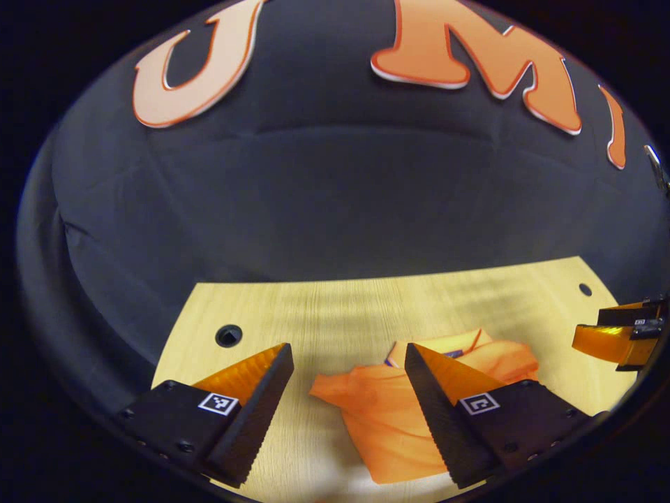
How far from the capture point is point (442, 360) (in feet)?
0.324

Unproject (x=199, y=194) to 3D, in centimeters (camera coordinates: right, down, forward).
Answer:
(-20.0, -9.5, 27.6)

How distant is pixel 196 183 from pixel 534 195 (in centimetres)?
52.5

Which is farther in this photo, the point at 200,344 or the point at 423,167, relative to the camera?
the point at 200,344

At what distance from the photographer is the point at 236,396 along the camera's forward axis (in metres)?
0.069

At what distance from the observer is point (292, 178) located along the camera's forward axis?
26.2 cm

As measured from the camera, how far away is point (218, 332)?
1.311ft

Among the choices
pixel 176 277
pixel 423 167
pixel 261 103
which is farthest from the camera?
pixel 176 277

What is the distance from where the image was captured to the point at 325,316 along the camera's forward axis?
0.432 meters

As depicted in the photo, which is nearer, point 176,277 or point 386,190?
point 386,190

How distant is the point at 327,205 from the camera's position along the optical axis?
0.940 ft

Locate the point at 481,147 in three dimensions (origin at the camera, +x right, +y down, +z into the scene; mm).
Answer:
(183, -153, 208)

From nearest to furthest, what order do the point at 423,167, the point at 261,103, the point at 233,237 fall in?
the point at 261,103 < the point at 423,167 < the point at 233,237

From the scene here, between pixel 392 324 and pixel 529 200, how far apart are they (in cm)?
36.2

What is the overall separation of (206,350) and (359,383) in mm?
311

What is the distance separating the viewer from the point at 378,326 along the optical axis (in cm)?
40.1

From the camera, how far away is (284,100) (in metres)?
0.191

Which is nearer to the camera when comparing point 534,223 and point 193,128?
point 193,128

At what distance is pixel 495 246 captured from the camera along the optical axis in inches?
12.68

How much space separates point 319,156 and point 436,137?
5.57 inches

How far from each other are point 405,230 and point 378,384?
272 mm

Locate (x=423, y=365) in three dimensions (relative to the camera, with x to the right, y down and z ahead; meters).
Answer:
(0.047, 0.071, 0.100)

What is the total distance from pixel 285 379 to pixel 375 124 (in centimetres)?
27.5
